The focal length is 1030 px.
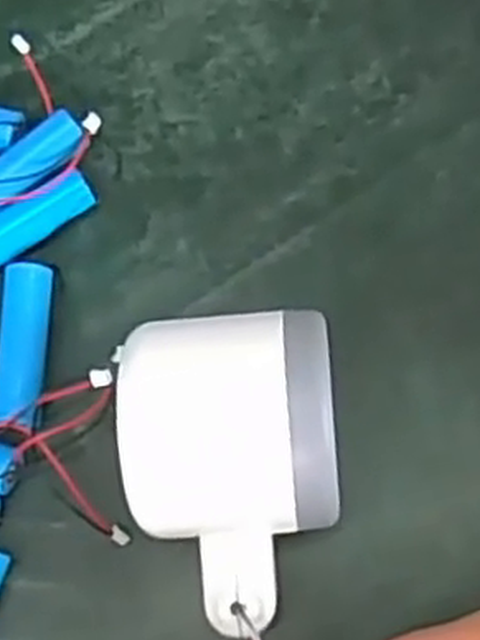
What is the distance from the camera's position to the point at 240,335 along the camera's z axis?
267 millimetres

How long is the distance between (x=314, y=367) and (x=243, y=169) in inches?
4.06

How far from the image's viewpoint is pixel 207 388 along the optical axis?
26.6cm

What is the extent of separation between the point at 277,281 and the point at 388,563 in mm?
93

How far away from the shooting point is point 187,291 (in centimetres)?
32.5

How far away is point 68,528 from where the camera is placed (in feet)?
1.001

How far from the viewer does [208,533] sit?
27.4cm

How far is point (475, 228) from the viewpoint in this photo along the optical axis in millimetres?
324

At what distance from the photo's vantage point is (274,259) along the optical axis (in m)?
0.325

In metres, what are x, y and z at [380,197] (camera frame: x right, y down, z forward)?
(0.045, -0.039, 0.329)

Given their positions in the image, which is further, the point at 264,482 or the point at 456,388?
the point at 456,388

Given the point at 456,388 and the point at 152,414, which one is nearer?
the point at 152,414

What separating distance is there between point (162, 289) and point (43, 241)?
4.1 centimetres

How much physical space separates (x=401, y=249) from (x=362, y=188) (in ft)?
0.079

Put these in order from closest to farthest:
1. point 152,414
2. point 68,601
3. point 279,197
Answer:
1. point 152,414
2. point 68,601
3. point 279,197

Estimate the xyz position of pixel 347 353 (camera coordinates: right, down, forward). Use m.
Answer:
(0.033, 0.010, 0.314)

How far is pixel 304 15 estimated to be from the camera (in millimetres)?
347

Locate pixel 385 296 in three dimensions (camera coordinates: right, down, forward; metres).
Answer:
(0.046, -0.007, 0.319)

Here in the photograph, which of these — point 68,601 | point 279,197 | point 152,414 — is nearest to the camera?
point 152,414

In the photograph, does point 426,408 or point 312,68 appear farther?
point 312,68

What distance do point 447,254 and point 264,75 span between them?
0.086 meters

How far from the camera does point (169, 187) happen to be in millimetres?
335

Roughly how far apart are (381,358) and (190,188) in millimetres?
83
